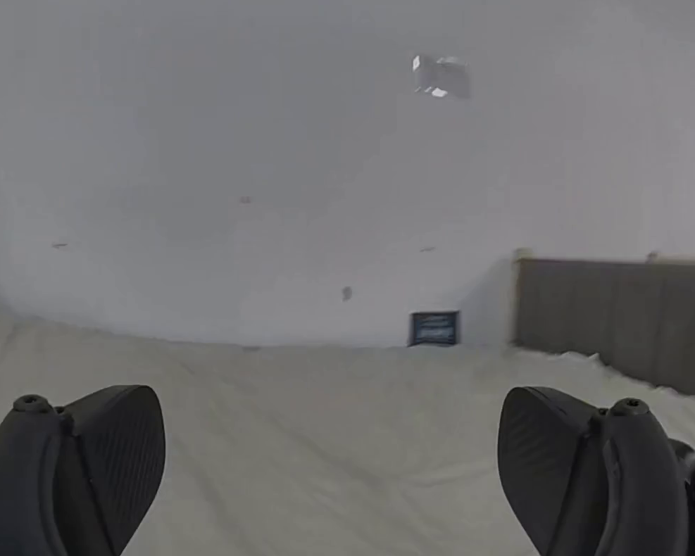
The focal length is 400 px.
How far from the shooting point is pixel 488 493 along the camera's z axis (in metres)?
0.474

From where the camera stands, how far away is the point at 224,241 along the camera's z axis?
121.4 centimetres

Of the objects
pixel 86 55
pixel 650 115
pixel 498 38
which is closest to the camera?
pixel 86 55

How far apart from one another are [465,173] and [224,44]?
957mm

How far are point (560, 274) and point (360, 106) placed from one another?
837 millimetres

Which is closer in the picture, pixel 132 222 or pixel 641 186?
pixel 132 222

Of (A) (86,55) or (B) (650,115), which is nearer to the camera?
(A) (86,55)

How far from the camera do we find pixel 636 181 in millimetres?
1512

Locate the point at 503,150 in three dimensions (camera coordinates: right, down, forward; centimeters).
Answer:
(58.8, -45.9, 136.9)

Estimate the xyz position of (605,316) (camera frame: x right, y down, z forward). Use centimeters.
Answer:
(63.0, 11.7, 86.0)

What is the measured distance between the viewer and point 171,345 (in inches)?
42.62

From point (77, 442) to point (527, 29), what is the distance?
1.873 metres

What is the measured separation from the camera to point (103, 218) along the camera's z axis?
3.718ft

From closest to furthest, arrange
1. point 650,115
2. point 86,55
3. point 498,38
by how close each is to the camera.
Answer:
point 86,55, point 498,38, point 650,115

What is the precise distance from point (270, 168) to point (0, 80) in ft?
3.760

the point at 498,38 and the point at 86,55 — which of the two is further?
the point at 498,38

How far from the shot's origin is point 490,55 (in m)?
1.336

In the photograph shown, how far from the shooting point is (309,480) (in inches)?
19.90

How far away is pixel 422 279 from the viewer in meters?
1.342

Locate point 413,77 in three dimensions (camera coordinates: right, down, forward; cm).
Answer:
(24.4, -70.6, 128.4)

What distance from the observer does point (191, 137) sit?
3.812 feet

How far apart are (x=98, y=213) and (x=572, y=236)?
1.749 metres

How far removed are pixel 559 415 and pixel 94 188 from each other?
1391 mm
